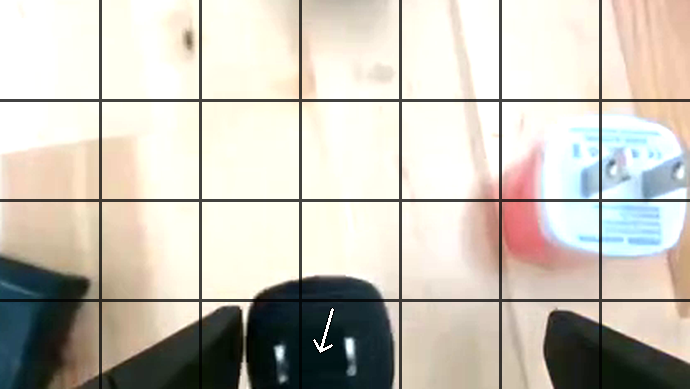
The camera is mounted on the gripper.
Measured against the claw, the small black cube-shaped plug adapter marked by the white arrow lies left.
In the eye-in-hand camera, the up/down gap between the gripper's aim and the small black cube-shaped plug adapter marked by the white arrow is 0.1cm down.
